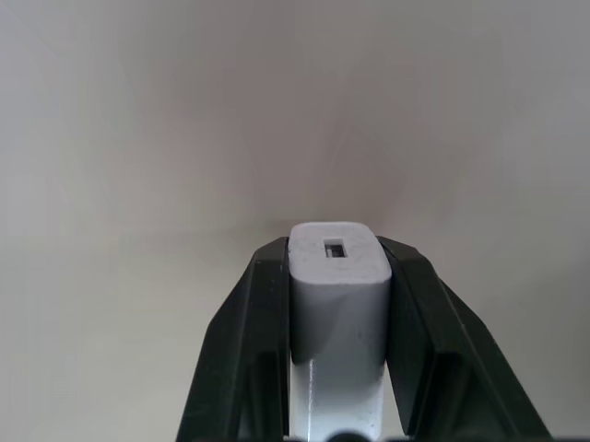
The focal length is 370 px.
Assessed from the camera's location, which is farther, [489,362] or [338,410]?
[338,410]

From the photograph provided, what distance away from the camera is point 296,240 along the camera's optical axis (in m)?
0.086

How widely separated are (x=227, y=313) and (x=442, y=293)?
1.57 inches

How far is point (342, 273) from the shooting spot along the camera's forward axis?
2.91 inches

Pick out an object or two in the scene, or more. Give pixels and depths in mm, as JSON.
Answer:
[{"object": "white charger", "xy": [338, 295], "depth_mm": 71}]

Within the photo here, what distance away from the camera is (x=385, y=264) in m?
0.077

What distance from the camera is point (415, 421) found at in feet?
0.211

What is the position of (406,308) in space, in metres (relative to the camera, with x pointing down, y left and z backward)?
(0.016, -0.020, -0.067)

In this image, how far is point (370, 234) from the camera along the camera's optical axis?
3.50 inches

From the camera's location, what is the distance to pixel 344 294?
71mm

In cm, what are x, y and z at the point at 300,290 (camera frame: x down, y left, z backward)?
(1.3, -0.1, -7.2)

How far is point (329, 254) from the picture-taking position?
0.082 meters

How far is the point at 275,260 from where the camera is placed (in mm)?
77

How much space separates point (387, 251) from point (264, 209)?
44 millimetres

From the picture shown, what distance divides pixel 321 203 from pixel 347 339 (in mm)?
49
